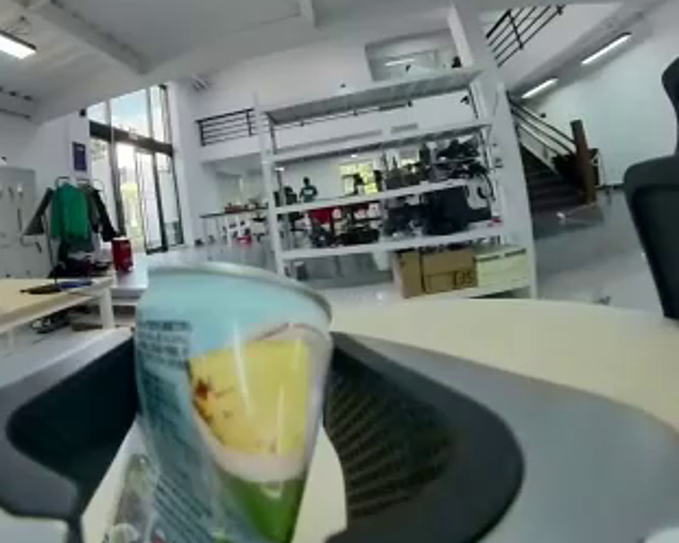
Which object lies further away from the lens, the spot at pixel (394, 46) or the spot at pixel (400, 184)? The spot at pixel (394, 46).
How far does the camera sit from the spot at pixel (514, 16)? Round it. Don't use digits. Fifteen feet.
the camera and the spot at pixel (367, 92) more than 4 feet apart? Yes.
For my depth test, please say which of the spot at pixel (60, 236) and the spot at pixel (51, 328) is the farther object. The spot at pixel (60, 236).
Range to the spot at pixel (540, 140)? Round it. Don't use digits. Eighteen feet.
